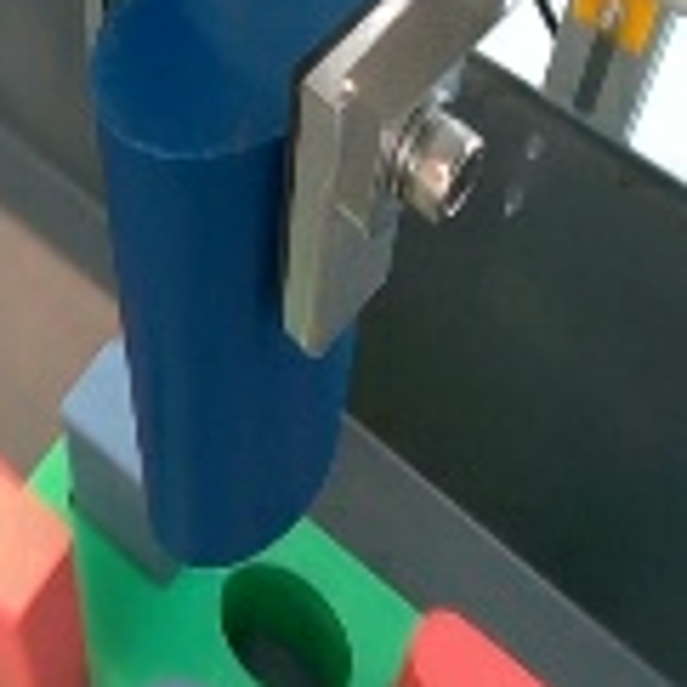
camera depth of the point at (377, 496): 43.3 cm
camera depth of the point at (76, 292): 46.2 cm
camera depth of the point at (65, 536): 23.4 cm
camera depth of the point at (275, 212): 12.8 cm
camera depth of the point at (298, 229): 12.4 cm
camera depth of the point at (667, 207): 35.1 cm
